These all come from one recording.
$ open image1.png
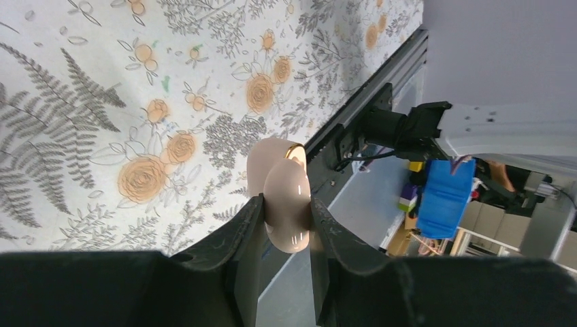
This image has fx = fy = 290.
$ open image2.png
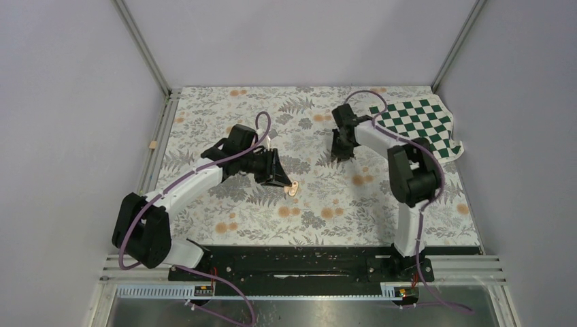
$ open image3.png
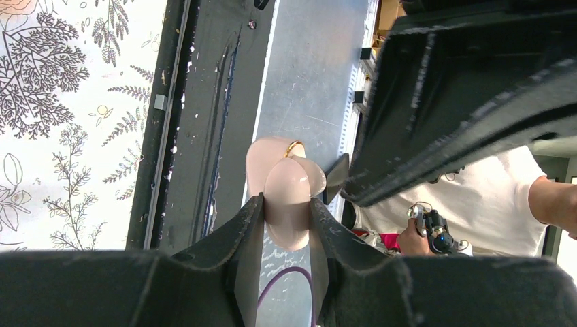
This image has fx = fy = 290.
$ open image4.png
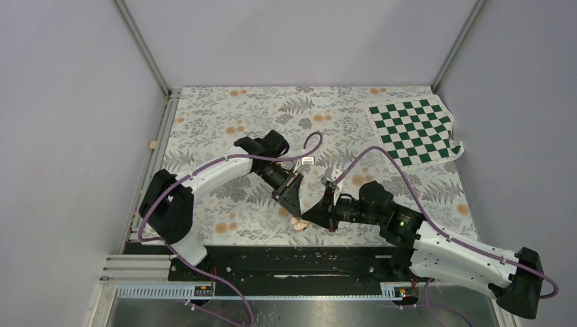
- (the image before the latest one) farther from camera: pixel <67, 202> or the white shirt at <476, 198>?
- the white shirt at <476, 198>
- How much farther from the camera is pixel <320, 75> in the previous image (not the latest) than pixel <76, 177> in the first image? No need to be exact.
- 34 centimetres
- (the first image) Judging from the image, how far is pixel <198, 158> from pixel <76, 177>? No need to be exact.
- about 10 centimetres
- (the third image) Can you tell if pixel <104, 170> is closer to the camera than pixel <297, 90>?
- yep
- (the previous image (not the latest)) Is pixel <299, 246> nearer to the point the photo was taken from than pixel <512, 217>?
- yep
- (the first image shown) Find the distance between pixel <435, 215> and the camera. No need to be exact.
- about 90 centimetres
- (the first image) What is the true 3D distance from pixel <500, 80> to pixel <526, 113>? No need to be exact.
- about 39 centimetres
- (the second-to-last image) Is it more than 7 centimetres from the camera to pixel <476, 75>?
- yep
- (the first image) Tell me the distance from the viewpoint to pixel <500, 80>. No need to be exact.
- about 65 centimetres
